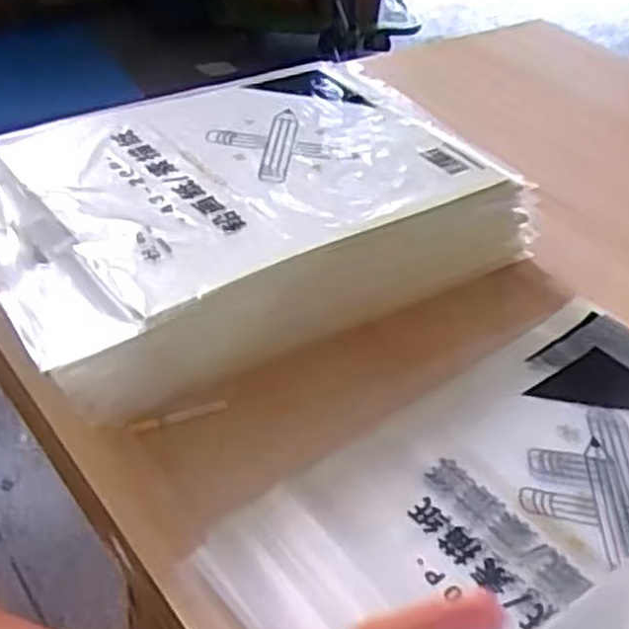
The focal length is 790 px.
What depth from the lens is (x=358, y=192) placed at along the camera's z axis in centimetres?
72.7

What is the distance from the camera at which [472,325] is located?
0.775 metres

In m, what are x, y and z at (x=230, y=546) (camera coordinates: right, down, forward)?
(-0.059, 0.162, 0.551)

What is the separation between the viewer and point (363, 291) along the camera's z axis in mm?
712

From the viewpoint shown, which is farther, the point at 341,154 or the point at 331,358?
the point at 341,154

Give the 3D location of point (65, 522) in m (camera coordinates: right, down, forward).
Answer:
(-0.459, 0.384, 1.443)

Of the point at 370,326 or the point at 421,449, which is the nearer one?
the point at 421,449

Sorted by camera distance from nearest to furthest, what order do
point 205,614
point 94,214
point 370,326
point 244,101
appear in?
point 205,614, point 94,214, point 370,326, point 244,101

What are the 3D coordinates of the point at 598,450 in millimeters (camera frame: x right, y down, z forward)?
(239, 115, 671)

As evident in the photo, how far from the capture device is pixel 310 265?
25.91 inches

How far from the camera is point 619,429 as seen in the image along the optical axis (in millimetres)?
691

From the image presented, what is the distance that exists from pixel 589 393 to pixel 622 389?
0.101 ft

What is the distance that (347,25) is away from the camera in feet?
8.158

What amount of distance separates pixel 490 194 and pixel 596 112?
1.565ft

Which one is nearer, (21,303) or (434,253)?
(21,303)

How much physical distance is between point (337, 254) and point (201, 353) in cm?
14.2

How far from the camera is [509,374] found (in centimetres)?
73.0

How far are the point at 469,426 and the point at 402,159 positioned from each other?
272 millimetres

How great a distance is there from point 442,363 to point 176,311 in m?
0.272

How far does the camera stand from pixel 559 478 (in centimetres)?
64.0

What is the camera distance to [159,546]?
556 millimetres

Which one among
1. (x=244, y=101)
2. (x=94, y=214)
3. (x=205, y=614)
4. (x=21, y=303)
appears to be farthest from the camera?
(x=244, y=101)

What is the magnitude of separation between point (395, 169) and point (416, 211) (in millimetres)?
64
